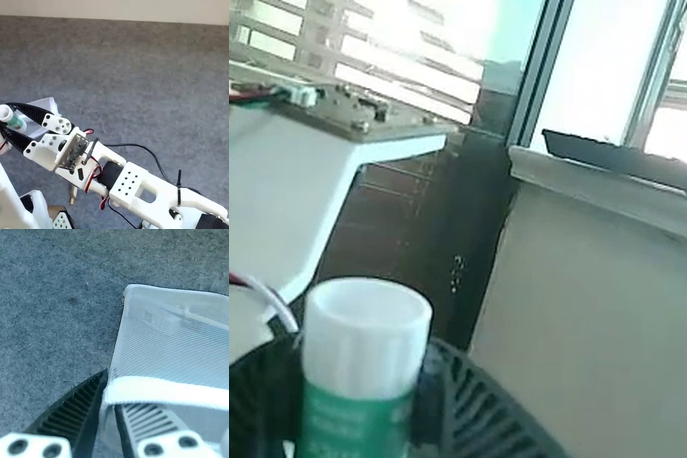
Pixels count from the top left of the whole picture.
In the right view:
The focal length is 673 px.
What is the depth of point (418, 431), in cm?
11.8
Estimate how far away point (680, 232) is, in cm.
51.7
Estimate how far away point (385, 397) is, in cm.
11.1
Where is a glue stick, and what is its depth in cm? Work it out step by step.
Pixel: (353, 442)
Endpoints: (300, 427), (408, 441)
Span in pixels = sqrt((408 - 300)^2 + (441 - 427)^2) = 109 px
Physical span: about 1.9 cm
Depth = focal length * physical span / span in pixels = 673 * 1.9 / 109 = 11.7 cm
